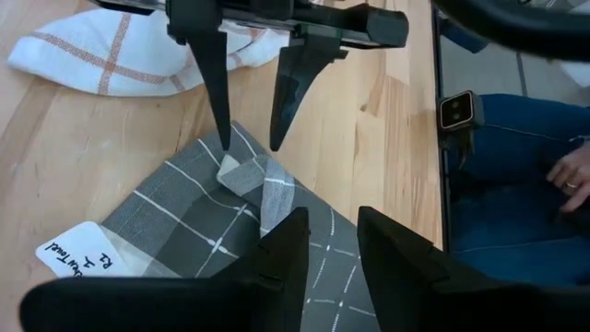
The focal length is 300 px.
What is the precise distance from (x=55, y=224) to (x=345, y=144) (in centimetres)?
26.7

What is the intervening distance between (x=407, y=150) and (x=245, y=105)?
0.22m

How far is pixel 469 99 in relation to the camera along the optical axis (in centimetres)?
38.5

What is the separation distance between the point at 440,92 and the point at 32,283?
0.49 m

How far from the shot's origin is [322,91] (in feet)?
1.12

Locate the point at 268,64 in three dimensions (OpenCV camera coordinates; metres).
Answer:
(-0.031, -0.112, 0.316)

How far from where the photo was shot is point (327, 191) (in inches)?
12.33

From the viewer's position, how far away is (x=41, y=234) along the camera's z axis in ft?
0.64

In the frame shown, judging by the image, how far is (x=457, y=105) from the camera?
15.67 inches

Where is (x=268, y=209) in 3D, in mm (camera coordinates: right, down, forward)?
(-23, 32, 237)

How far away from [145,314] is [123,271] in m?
0.21

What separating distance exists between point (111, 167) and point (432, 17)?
0.52 m

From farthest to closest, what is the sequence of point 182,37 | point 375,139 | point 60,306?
point 375,139 > point 182,37 > point 60,306

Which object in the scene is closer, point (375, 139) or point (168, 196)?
point (168, 196)

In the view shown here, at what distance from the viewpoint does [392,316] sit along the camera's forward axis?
0.07 m

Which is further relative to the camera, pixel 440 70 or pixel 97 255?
pixel 440 70

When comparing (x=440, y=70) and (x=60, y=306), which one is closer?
(x=60, y=306)

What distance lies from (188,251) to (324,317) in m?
0.14

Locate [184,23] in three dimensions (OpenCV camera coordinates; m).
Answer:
(-0.061, -0.079, 0.161)

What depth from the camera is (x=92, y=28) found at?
0.23 m

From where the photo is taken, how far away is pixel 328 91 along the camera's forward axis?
34.8cm

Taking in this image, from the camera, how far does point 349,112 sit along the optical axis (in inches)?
14.00

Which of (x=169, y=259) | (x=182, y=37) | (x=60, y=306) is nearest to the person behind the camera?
(x=60, y=306)
